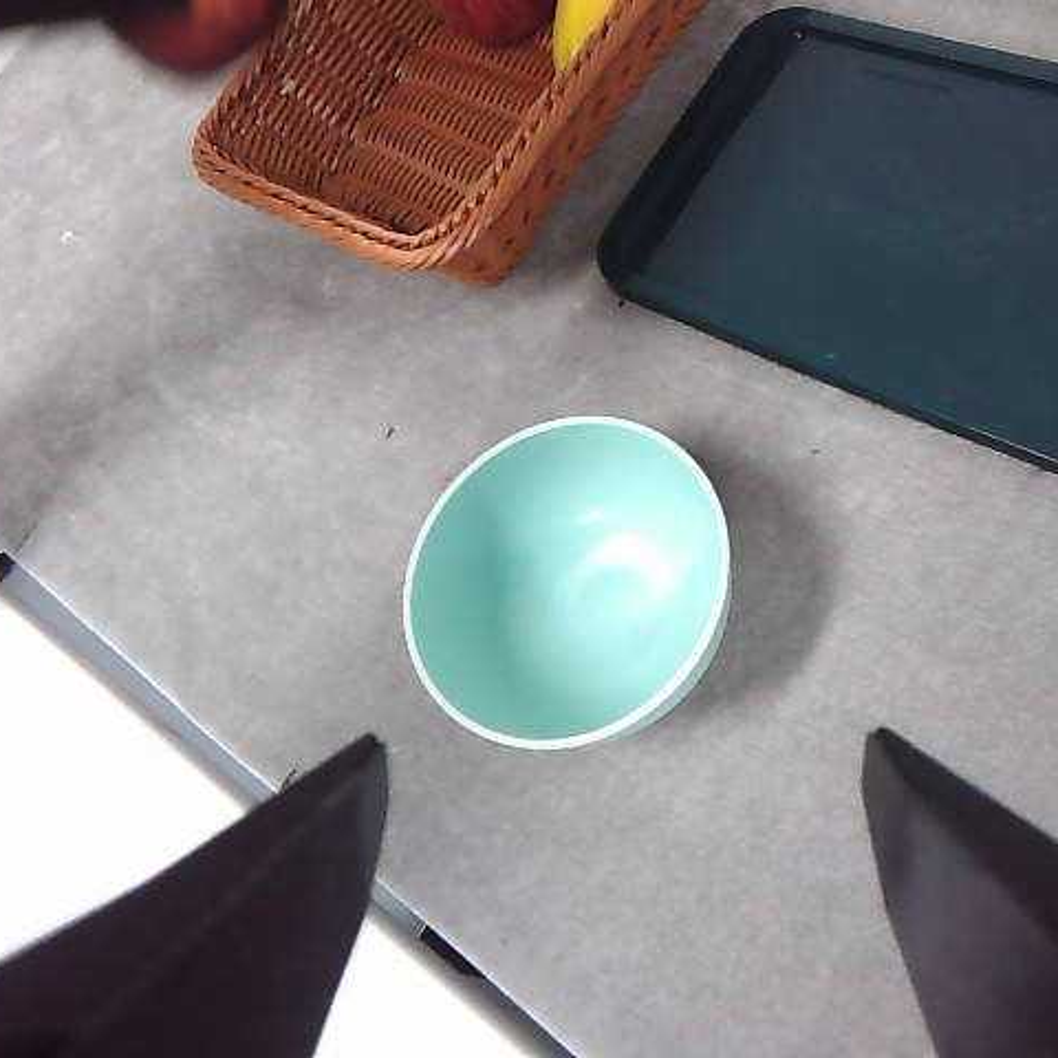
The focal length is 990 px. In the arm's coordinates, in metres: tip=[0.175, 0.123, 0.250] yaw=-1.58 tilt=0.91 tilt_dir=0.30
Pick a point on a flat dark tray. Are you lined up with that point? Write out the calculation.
Flat dark tray: at (957, 243)
Going straight down, the gripper lands at: (883, 934)
Gap right in the image ≈ 0.059 m
Gap up in the image ≈ 0.251 m
Image right, in the arm's axes = (cos(yaw), sin(yaw)) = (cos(-1.58), sin(-1.58)) = (-0.009, -1.000)
Image up, in the arm's axes = (-sin(yaw), cos(yaw)) = (1.000, -0.009)
Move = gap right × image right + gap up × image up = 0.059 × (-0.009, -1.000) + 0.251 × (1.000, -0.009) = (0.250, -0.061) m
Goal = tip + move = (0.175, 0.123) + (0.250, -0.061) = (0.425, 0.062) m
Length of the move = √(0.250² + (-0.061)²) = 0.257 m
Lined up (within 0.02 m)? 0.257 ≥ 0.02, so no
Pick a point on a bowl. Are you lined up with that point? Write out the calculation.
Bowl: at (571, 580)
Going straight down, the gripper lands at: (883, 934)
Gap right in the image ≈ -0.106 m
Gap up in the image ≈ 0.132 m
Image right, in the arm's axes = (cos(yaw), sin(yaw)) = (cos(-1.58), sin(-1.58)) = (-0.009, -1.000)
Image up, in the arm's axes = (-sin(yaw), cos(yaw)) = (1.000, -0.009)
Move = gap right × image right + gap up × image up = -0.106 × (-0.009, -1.000) + 0.132 × (1.000, -0.009) = (0.133, 0.105) m
Goal = tip + move = (0.175, 0.123) + (0.133, 0.105) = (0.308, 0.228) m
Length of the move = √(0.133² + 0.105²) = 0.169 m
Lined up (within 0.02 m)? 0.169 ≥ 0.02, so no
